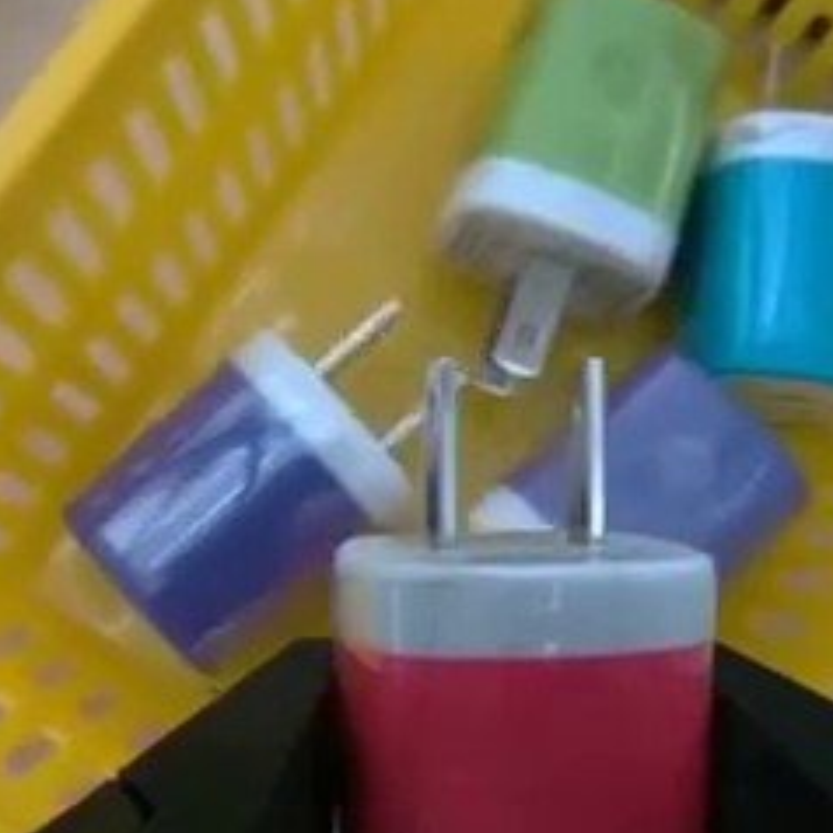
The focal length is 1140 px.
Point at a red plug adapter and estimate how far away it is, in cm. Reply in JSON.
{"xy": [519, 638], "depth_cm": 8.7}
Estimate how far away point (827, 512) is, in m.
0.160
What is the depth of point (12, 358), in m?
0.130
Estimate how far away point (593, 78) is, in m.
0.147
